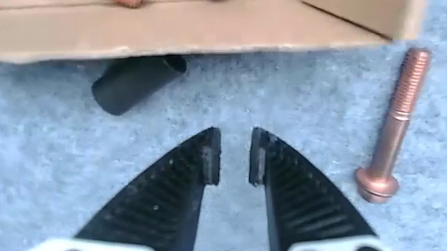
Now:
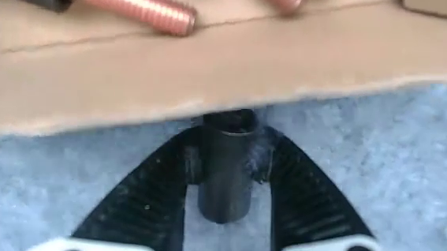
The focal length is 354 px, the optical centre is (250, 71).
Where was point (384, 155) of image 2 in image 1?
[290, 118]
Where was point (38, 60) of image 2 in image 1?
[17, 15]
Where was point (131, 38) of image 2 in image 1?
[93, 6]
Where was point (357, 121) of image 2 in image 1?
[270, 89]
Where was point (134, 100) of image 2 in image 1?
[86, 41]
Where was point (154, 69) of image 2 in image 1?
[105, 26]
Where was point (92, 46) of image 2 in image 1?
[61, 9]
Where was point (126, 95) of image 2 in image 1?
[81, 38]
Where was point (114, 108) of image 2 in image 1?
[72, 45]
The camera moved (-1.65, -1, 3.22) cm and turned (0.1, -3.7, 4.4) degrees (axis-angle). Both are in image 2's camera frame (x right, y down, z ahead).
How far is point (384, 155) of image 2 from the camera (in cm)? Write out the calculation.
Match in image 1: (290, 118)
Lens distortion: small
With the camera's turn undone = (290, 118) rotated by (-0.1, 3.7, -4.4) degrees = (317, 115)
Shift in x = 317 - 384 = -67 px
Pixels from centre = 317 - 250 = 67 px
Depth = (focal length × move right - pixels from centre × move ahead) / shift = (354 × (-1.65) - 67 × 3.22) / (-67) = (-584.1 - 215.74) / (-67) = -799.84 / (-67) = 11.9 cm
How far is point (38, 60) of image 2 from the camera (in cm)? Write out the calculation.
Match in image 1: (17, 15)
Lens distortion: small
With the camera's turn undone = (17, 15) rotated by (-0.1, 3.7, -4.4) degrees = (45, 34)
Shift in y = 34 - 60 = -26 px
Pixels from centre = 34 - 71 = -37 px
Depth = (focal length × move down - pixels from centre × move ahead) / shift = (354 × (-1) - (-37) × 3.22) / (-26) = (-354 - (-119.14)) / (-26) = -234.86 / (-26) = 9.0 cm
